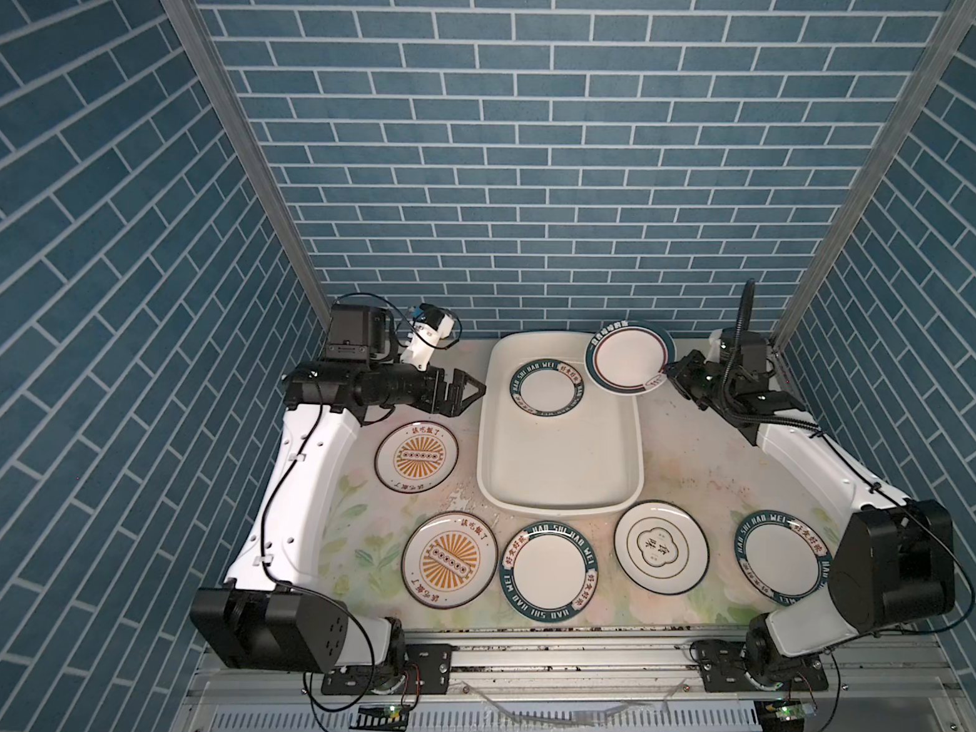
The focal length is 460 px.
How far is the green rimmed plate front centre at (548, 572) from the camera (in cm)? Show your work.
Endpoints: (513, 536), (584, 608)
Actual size: about 17.9 cm
Apparent size = sqrt((584 - 513)^2 + (608 - 536)^2) = 101 px
Depth = focal length * actual size / apparent size = 460 * 17.9 / 101 = 81.5 cm
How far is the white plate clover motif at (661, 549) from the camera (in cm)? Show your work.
Endpoints: (613, 549), (709, 549)
Actual size: about 18.2 cm
Apparent size = 709 - 613 = 96 px
Depth = focal length * actual size / apparent size = 460 * 18.2 / 96 = 87.2 cm
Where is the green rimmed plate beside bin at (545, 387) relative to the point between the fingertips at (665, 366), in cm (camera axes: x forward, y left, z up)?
23.7, 22.8, -4.2
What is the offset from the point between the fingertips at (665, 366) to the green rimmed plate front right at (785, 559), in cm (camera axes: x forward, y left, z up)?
-1.3, -22.4, -36.4
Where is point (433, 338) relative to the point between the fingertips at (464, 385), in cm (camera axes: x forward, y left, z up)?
-8.0, 3.1, 6.6
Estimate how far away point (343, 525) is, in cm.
91.5
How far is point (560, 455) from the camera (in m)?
1.010
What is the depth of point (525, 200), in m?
0.963
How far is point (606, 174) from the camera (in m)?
0.920
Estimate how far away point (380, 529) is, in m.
0.905
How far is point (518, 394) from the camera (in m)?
1.101
